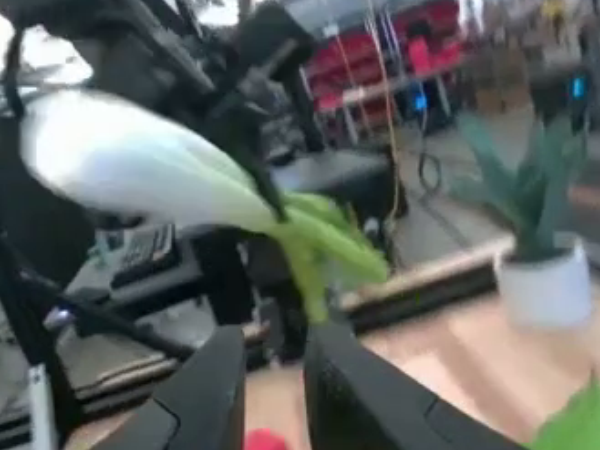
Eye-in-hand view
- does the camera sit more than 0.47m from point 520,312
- Yes.
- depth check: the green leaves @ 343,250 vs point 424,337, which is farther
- Point 424,337.
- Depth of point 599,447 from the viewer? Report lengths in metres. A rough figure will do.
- Approximately 0.46m.
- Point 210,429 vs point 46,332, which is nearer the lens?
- Point 210,429.
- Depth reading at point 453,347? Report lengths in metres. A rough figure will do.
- Approximately 0.73m.
